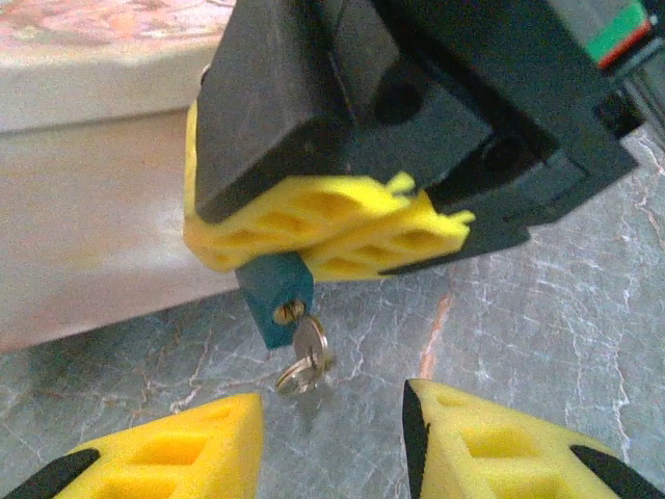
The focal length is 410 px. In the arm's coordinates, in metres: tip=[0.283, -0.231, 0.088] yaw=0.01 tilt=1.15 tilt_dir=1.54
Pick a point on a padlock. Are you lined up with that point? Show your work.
Padlock: pixel (275, 301)
Spot straight below the gripper: (317, 474)
Offset right in the picture ≈ -0.013 m
Offset up in the picture ≈ 0.014 m
Picture right, in the arm's axes = (cos(yaw), sin(yaw)) = (cos(0.01), sin(0.01)) = (1.000, 0.010)
Picture up, in the arm's axes = (-sin(yaw), cos(yaw)) = (-0.010, 1.000)
Move = offset right · picture right + offset up · picture up = -0.013 · (1.000, 0.010) + 0.014 · (-0.010, 1.000) = (-0.013, 0.014) m
New position = tip + move = (0.283, -0.231) + (-0.013, 0.014) = (0.270, -0.217) m
Distance to move = √((-0.013)² + 0.014²) = 0.019 m
Lined up (within 0.02 m)? 0.019 < 0.02, so yes
